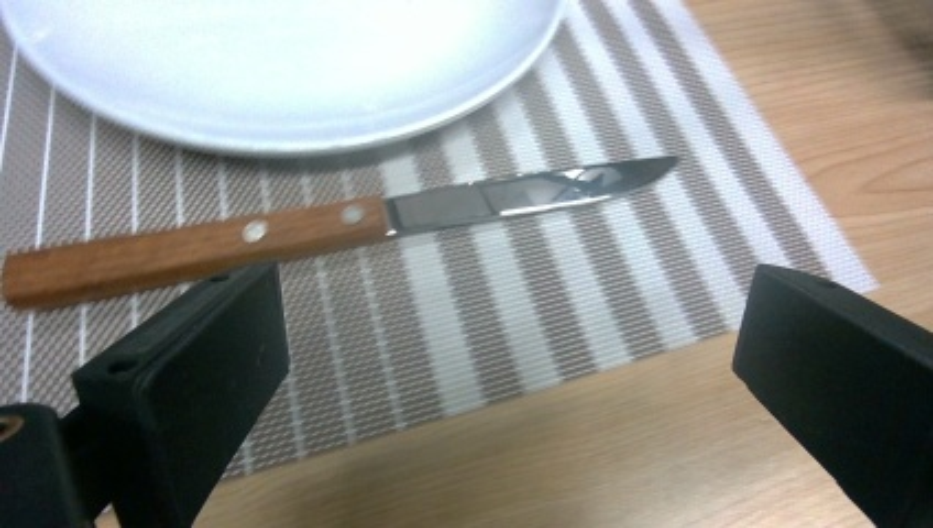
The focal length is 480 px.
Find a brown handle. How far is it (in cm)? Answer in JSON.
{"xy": [104, 269], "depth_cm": 12.6}
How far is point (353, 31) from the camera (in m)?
0.18
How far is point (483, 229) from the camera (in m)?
0.15
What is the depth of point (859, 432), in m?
0.07
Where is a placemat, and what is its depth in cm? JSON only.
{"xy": [447, 322], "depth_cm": 14.0}
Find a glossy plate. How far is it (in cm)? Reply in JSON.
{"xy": [276, 78], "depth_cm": 17.2}
